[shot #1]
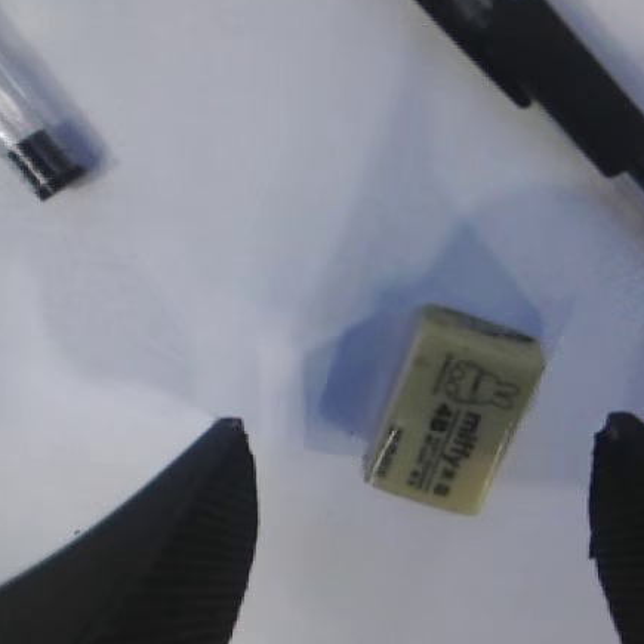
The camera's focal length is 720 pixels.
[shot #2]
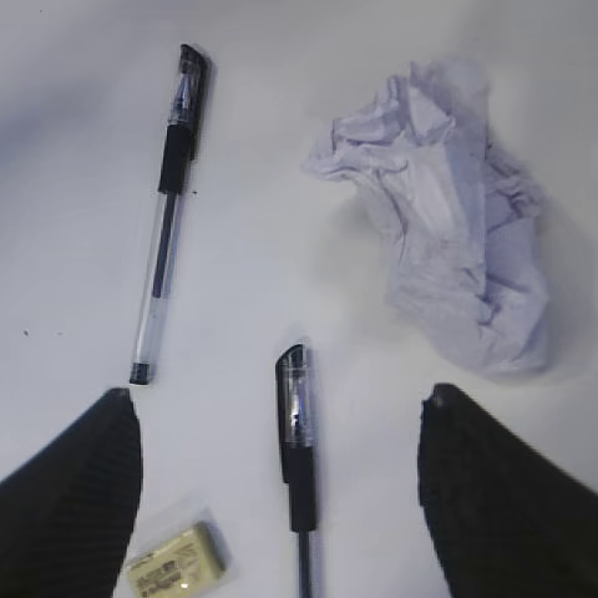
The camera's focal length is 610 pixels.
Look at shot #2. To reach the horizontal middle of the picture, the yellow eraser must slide right.
